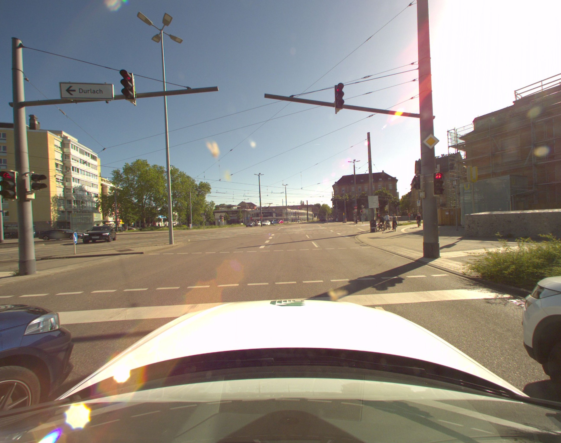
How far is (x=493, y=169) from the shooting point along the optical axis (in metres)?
24.3

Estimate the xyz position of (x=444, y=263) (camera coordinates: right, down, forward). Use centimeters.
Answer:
(524, 139, 688)

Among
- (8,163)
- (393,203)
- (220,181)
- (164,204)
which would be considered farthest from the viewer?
(393,203)

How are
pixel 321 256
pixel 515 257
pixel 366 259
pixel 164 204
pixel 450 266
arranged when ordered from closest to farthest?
pixel 515 257
pixel 450 266
pixel 366 259
pixel 321 256
pixel 164 204

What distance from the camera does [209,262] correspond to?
26.7 feet

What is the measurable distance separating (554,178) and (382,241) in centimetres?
2201

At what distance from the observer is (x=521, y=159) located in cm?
2235

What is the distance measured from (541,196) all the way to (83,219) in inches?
2570

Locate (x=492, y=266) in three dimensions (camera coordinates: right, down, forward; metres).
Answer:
(4.89, 1.08, 4.94)

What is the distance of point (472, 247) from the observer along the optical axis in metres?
9.19

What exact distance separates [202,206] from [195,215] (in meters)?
4.01

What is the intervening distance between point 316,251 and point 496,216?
1058cm

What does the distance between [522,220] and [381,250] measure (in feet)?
25.1

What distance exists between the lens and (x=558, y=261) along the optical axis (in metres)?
3.66

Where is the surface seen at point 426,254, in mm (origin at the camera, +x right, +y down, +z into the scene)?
(5436, 1304, 8047)

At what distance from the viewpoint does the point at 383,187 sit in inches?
3025

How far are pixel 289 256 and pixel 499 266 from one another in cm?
635

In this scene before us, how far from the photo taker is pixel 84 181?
55631mm

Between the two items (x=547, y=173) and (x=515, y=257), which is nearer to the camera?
(x=515, y=257)

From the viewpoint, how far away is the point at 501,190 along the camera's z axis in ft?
56.7

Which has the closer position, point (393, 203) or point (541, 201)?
point (541, 201)

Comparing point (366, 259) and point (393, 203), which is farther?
point (393, 203)

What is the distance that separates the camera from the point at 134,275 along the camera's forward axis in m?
6.20
